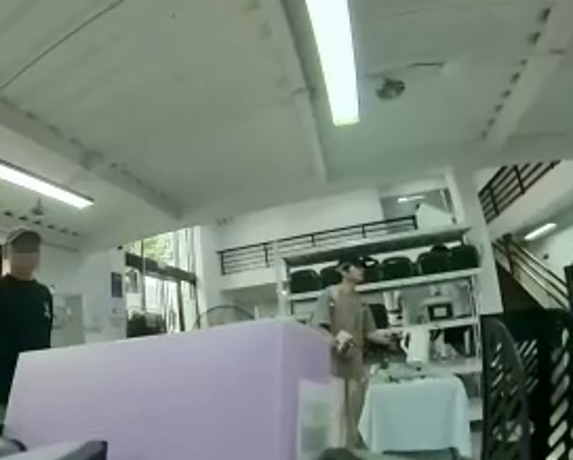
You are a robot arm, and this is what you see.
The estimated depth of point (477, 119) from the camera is 3.11 m.
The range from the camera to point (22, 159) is 2.32 m.
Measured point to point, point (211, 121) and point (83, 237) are 3.00 m apart.
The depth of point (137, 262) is 5.03 m.
